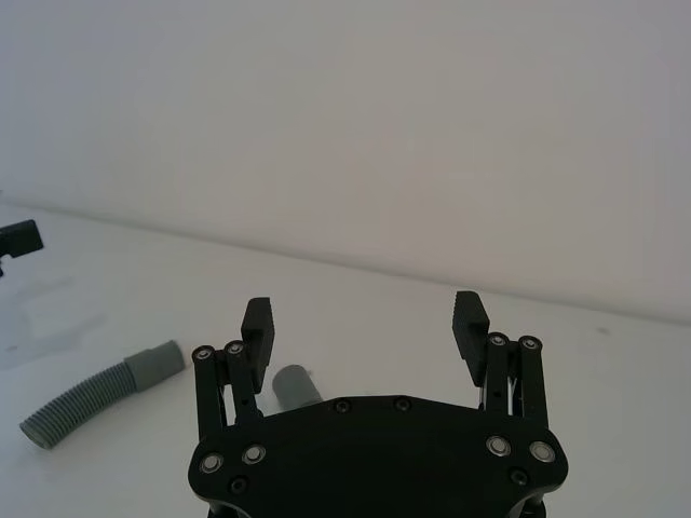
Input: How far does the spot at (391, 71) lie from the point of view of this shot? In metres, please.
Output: 0.340 m
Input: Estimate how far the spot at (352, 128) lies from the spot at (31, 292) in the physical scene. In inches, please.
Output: 12.8 in
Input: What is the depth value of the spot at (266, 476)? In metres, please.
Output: 0.097 m
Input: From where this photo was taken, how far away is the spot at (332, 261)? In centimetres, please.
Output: 44.7 cm
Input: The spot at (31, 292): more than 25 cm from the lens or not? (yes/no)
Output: yes
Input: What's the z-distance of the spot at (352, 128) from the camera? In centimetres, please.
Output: 37.8 cm
